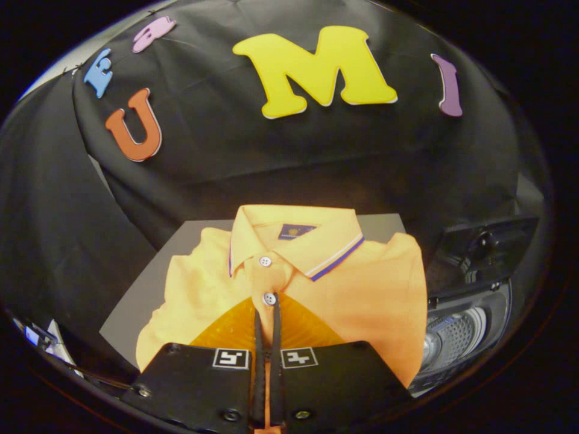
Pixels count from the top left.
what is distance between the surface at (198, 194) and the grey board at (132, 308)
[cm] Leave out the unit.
53.2
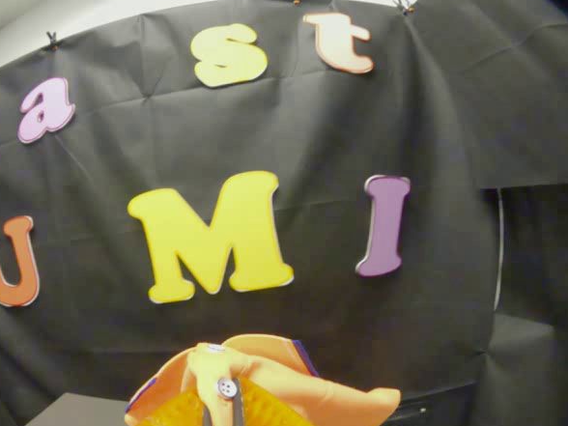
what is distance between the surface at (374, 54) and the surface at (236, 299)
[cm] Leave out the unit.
84.0
